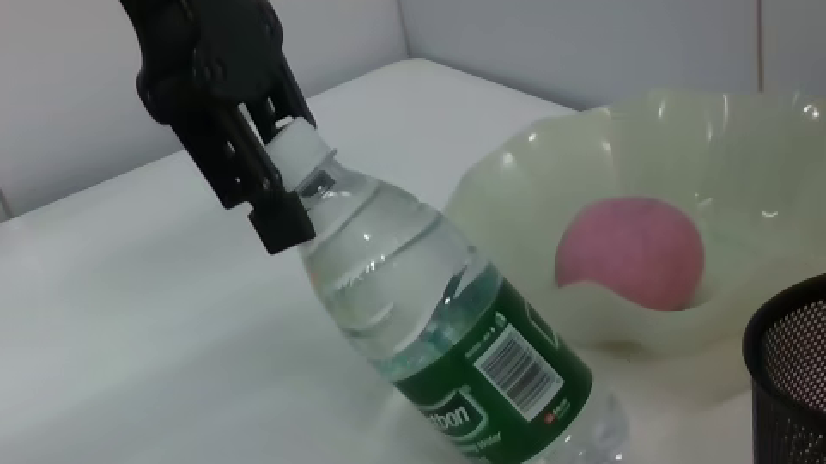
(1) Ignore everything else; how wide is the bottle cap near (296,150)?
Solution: 18 millimeters
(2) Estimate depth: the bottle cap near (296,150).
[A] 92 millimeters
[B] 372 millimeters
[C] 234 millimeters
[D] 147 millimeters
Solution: B
